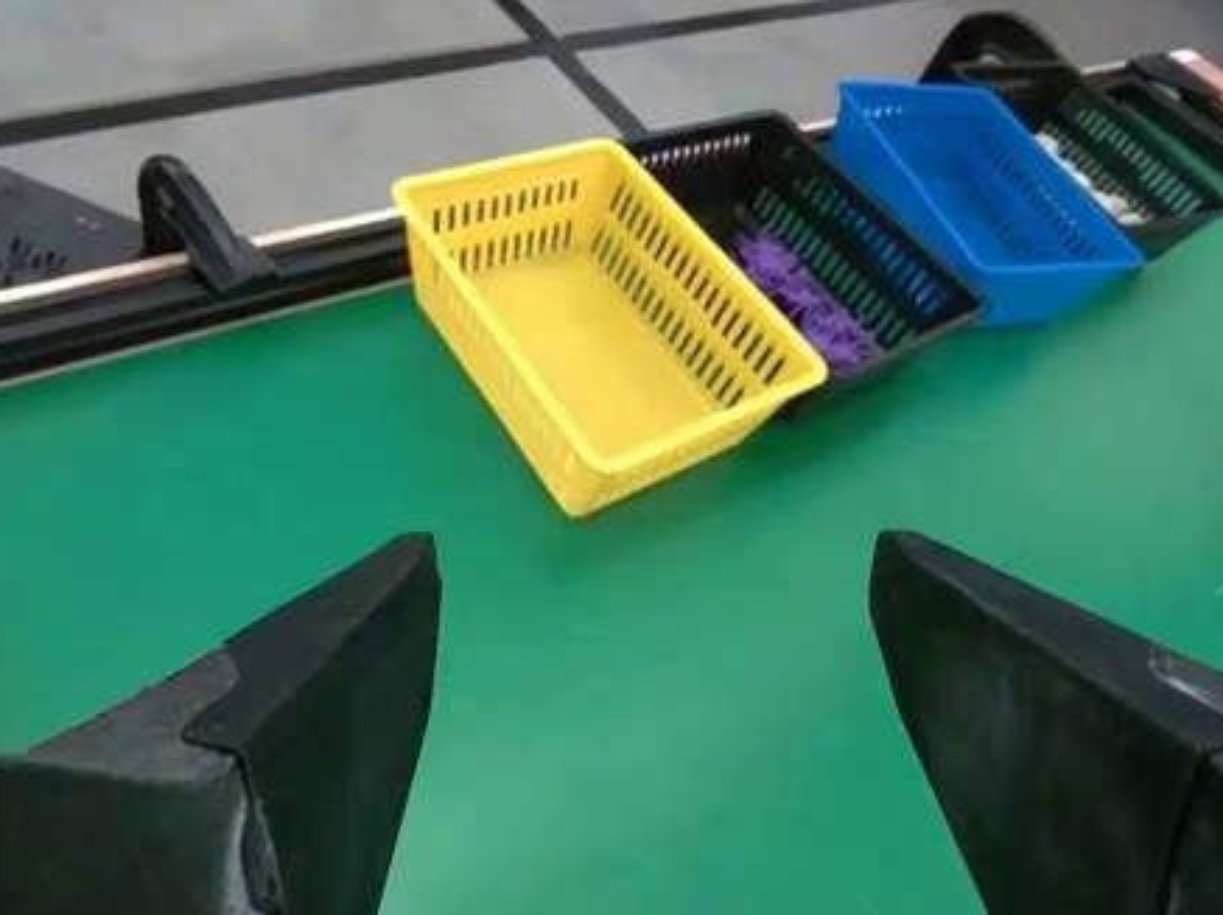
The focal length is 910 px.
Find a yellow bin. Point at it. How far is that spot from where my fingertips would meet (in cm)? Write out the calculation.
Where the fingertips would meet: pixel (655, 577), depth ~ 11.0 cm
Yellow bin: pixel (631, 353), depth ~ 38.8 cm
Forward = object depth - fingertip depth = 38.8 - 11.0 = 27.8 cm
Right of the fingertips ~ 1.5 cm
Down from the fingertips ~ -4.7 cm
Straight-line distance = sqrt(forward**2 + right**2 + down**2) = sqrt(27.8**2 + 1.5**2 + (-4.7)**2) = 28.2 cm
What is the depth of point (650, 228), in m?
0.379
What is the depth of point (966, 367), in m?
0.452
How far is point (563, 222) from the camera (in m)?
0.397
